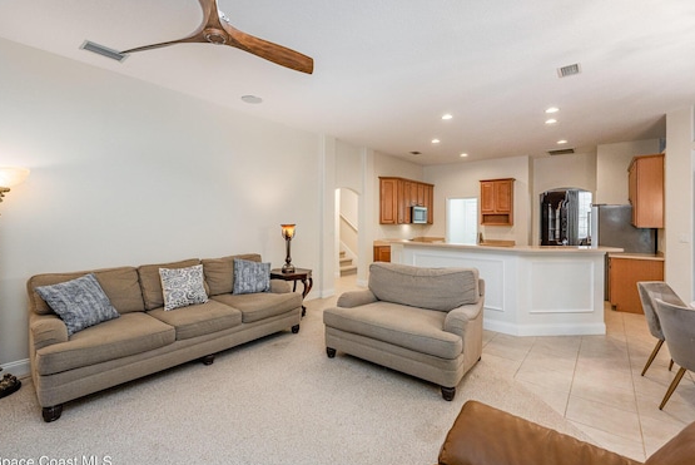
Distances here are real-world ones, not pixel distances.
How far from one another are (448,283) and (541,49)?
2.23 m

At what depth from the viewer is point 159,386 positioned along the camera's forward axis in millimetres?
2840

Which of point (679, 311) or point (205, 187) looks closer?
point (679, 311)

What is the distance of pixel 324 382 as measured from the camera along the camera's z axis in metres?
2.93

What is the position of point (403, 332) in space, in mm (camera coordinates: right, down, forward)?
(468, 833, 2835)

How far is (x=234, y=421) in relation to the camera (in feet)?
7.78

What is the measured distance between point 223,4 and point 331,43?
885mm

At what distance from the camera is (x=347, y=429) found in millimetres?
2303

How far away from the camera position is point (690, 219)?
4.28 m

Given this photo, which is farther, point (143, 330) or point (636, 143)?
point (636, 143)

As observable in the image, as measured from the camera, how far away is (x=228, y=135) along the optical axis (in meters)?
4.50

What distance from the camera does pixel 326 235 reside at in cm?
588

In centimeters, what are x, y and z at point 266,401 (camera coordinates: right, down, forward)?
(-63, 130, 263)

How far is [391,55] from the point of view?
9.69 feet

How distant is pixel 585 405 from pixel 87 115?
16.9 ft

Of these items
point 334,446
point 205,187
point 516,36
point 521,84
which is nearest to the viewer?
point 334,446

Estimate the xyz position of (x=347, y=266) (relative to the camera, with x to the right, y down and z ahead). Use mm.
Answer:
(-13, 893, 9028)

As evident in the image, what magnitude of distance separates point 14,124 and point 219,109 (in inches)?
81.5

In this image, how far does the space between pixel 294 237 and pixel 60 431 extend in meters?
3.63

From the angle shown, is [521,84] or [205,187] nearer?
[521,84]

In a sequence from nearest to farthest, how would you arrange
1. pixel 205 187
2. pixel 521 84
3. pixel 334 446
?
pixel 334 446, pixel 521 84, pixel 205 187

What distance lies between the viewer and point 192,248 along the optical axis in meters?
4.22

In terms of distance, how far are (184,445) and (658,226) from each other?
6456 mm
